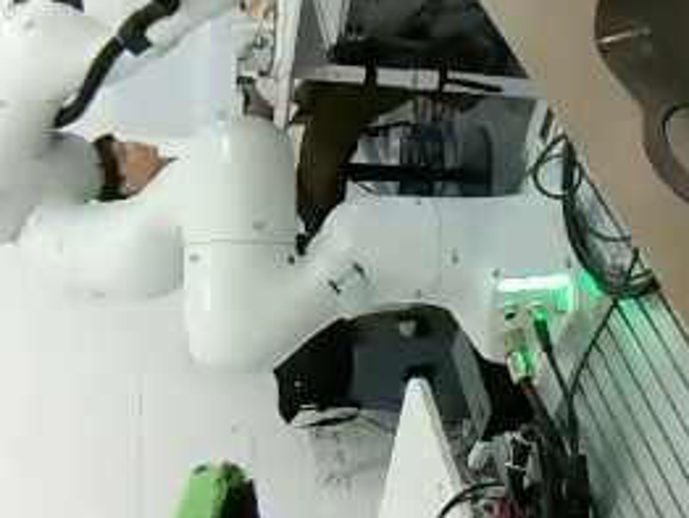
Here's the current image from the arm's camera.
(1) How far from the camera would you say pixel 140,361 is? Reply in plain English.
Solution: 3.580 meters.
(2) Give me the depth of pixel 382,216. Reply in plain English.
Solution: Maybe 0.923 meters.
(3) I'd like to know which is nearer the camera: pixel 687,427 or pixel 382,153. Reply in plain English.
Solution: That's pixel 687,427.
(4) Is pixel 503,390 set back farther from the camera than pixel 253,443?
Solution: No.
(5) How far apart are pixel 253,443 and pixel 382,216 in real space, point to point? Reply in plain English.
Solution: They're about 2.552 meters apart.
